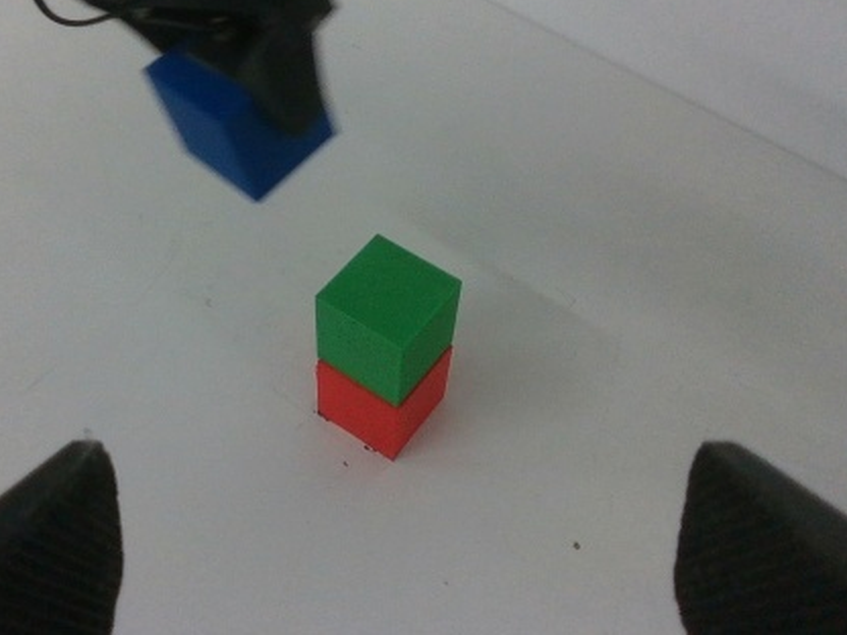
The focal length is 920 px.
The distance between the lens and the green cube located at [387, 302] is 41 cm.
